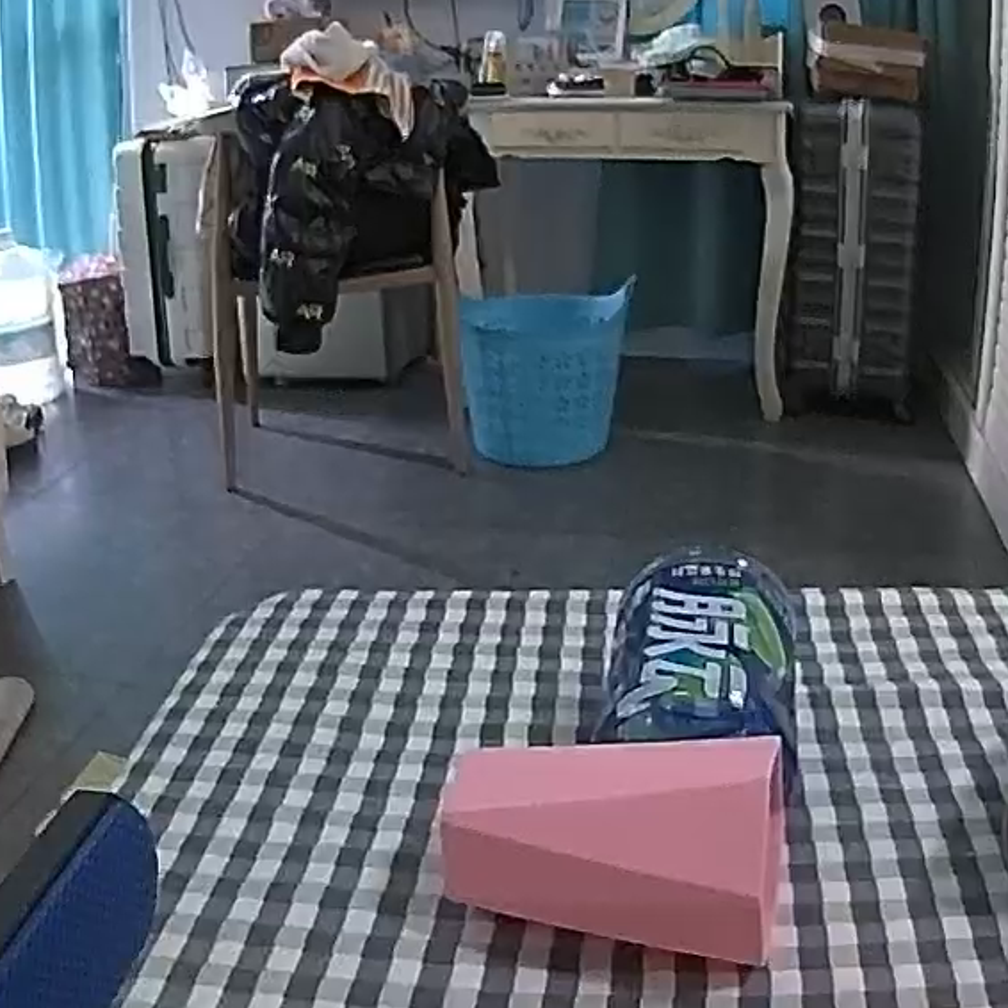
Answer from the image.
To get to the blue labelled bottle at (699, 650), what vertical direction in the photo does the pink faceted cup at (624, 846) need to move in?

Up

Is the pink faceted cup at (624, 846) slimmer than 3 centimetres? Answer yes or no.

No

Assuming the camera doesn't move, which way should the blue labelled bottle at (699, 650) be pushed sideways so it sits in the horizontal centre of the image?

Left

